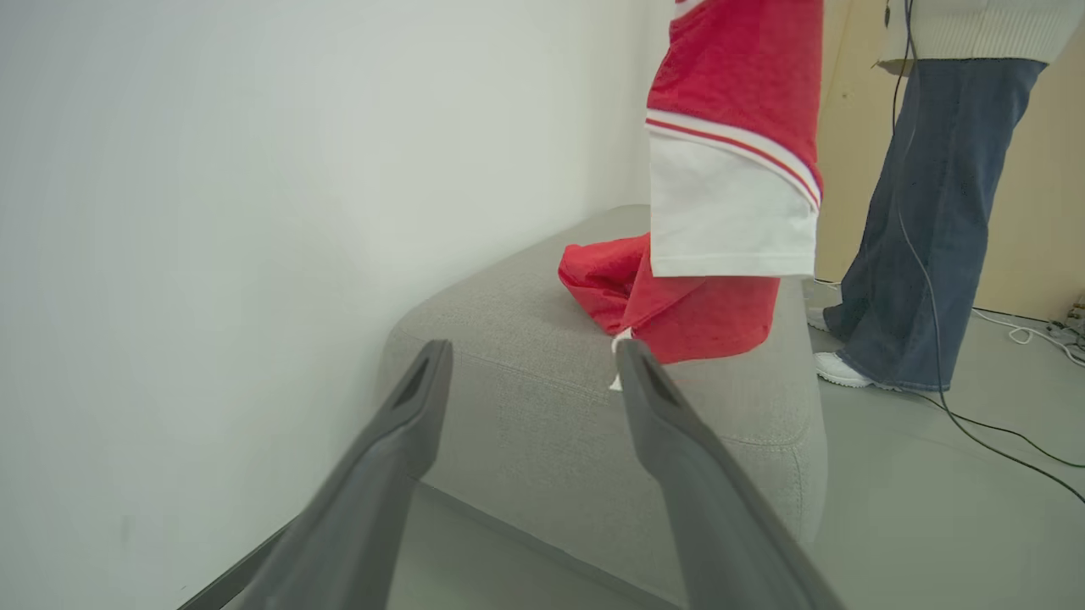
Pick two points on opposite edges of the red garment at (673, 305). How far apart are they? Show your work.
Real span: about 23.1 cm
Endpoints: (559, 267), (766, 336)
Span in pixels = sqrt((766 - 559)^2 + (336 - 267)^2) = 218 px
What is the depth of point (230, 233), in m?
0.431
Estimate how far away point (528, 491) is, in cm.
47.3
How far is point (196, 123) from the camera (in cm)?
37.8
